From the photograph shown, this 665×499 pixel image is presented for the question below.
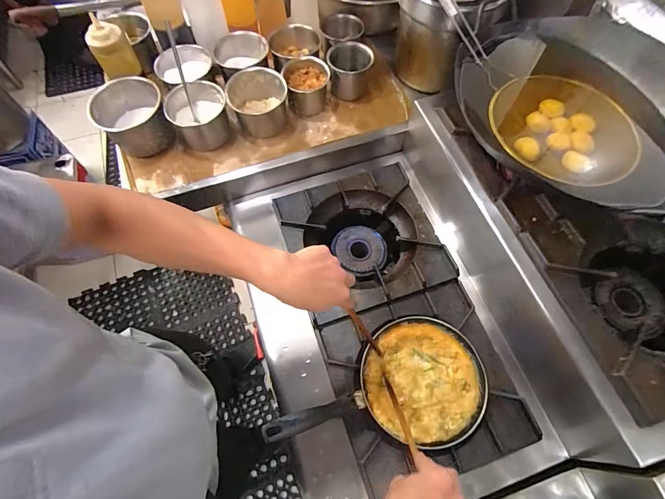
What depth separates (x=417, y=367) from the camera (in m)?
0.613

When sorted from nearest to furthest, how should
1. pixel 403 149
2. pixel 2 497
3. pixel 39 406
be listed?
pixel 2 497 < pixel 39 406 < pixel 403 149

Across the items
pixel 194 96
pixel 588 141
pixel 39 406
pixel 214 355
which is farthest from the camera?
pixel 214 355

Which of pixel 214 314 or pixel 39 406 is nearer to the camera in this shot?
pixel 39 406

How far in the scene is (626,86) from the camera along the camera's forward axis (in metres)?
0.646

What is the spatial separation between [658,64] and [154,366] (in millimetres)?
911

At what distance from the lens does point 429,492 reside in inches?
13.89

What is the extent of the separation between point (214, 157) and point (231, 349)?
801 millimetres

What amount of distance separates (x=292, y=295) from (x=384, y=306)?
1.075 feet

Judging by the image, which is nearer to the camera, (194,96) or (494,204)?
(494,204)

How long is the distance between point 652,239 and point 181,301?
4.665ft

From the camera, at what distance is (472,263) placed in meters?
0.782

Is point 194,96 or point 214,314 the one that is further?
point 214,314

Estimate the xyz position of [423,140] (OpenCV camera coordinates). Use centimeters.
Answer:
(21.2, -25.2, 84.2)

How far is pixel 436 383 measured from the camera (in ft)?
1.970

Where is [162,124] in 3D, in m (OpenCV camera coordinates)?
(-0.348, -0.256, 0.742)

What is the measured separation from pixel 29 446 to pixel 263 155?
636 mm

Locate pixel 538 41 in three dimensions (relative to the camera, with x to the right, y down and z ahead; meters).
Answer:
(0.404, -0.409, 0.712)

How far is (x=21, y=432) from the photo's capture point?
8.67 inches

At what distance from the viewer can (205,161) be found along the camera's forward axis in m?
0.757

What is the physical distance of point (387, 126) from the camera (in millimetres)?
795

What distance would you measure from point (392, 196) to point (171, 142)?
0.485 meters

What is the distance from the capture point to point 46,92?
188.1cm
